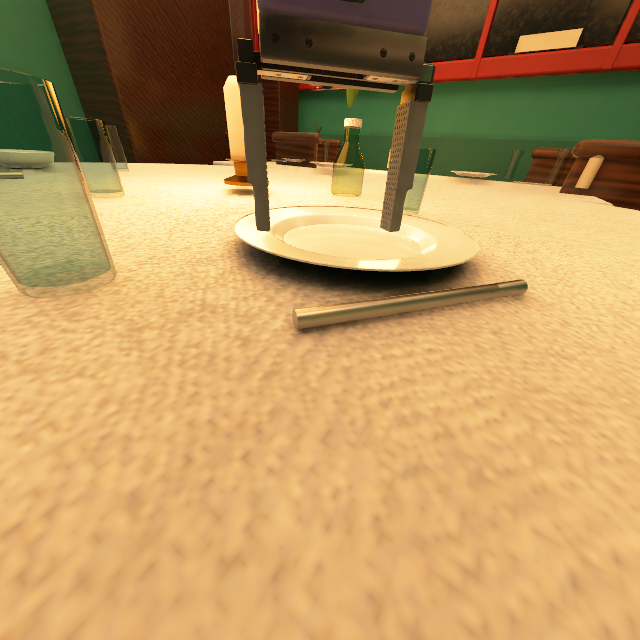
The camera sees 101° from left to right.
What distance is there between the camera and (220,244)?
32.3 centimetres

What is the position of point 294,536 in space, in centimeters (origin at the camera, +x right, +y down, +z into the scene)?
(-0.8, 6.9, 8.3)

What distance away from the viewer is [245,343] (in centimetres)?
16.3

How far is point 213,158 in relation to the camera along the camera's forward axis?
2871mm

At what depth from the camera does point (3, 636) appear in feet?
0.207

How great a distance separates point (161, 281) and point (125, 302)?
0.129ft

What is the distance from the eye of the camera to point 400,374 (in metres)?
0.147

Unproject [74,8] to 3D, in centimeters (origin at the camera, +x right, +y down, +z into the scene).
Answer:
(-180.5, -229.0, 191.7)

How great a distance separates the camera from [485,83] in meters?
2.242

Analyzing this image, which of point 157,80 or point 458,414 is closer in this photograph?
point 458,414

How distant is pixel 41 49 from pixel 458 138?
3735mm

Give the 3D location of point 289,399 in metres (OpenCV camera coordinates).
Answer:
(-0.015, 0.039, 0.128)

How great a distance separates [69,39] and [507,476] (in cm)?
371.2

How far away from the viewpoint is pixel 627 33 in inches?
66.77

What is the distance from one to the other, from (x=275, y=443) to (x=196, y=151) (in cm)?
339.6

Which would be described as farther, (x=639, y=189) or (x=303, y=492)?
(x=639, y=189)

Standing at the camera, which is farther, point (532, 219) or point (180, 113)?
point (180, 113)

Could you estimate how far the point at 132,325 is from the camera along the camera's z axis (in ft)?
0.564

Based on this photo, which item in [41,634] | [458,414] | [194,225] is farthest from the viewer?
[194,225]

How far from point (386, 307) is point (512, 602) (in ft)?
0.490

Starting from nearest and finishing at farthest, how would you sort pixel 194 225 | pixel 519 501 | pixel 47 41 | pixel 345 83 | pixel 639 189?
1. pixel 519 501
2. pixel 345 83
3. pixel 194 225
4. pixel 639 189
5. pixel 47 41

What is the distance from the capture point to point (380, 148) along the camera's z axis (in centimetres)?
286.8

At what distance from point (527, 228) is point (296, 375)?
59.8cm
